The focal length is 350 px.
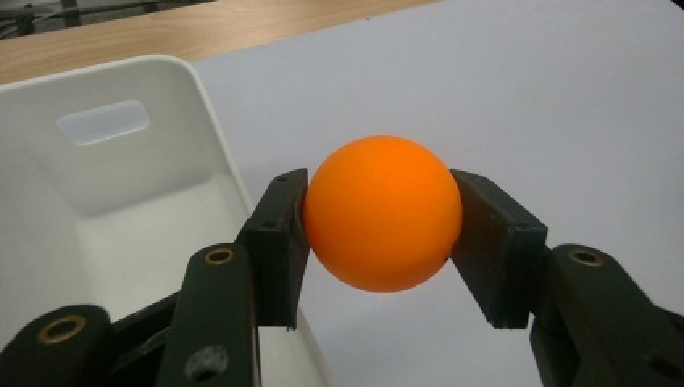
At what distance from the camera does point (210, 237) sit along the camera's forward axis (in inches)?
9.11

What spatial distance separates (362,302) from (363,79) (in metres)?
0.198

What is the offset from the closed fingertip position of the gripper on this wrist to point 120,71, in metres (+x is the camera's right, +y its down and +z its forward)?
(-0.116, -0.061, 0.055)

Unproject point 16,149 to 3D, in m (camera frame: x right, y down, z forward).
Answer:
(-0.157, -0.022, 0.168)

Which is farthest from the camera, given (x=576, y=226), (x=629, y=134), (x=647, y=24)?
(x=647, y=24)

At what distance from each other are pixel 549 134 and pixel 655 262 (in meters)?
0.127

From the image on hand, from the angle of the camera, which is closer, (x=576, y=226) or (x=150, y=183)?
(x=150, y=183)

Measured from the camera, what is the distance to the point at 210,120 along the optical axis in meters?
0.159

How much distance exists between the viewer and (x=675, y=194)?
297mm

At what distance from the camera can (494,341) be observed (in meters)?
0.222

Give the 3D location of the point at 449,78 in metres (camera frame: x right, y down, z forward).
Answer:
(0.102, -0.110, 0.333)

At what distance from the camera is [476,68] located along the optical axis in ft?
1.129

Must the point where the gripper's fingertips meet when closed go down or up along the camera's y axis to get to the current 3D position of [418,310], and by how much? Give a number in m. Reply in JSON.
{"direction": "down", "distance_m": 0.073}

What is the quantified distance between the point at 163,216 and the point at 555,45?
16.42 inches

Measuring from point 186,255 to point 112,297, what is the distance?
4.6 cm

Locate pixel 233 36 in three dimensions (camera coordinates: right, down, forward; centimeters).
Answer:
(-11.2, -16.2, 35.7)

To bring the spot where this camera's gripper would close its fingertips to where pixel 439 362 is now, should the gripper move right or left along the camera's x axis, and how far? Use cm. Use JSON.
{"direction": "right", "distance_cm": 4.9}

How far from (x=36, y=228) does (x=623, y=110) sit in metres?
0.471

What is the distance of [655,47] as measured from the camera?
0.392 meters

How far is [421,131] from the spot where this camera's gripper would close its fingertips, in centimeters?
20.3

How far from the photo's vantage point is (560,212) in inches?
10.82

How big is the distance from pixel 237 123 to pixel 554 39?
350 millimetres

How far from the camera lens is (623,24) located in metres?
0.407

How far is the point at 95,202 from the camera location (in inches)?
8.52

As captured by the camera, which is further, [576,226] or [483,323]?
[576,226]

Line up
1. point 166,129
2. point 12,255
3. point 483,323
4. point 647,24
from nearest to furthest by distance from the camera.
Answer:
point 12,255, point 166,129, point 483,323, point 647,24

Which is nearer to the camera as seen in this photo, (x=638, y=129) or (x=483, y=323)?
(x=483, y=323)
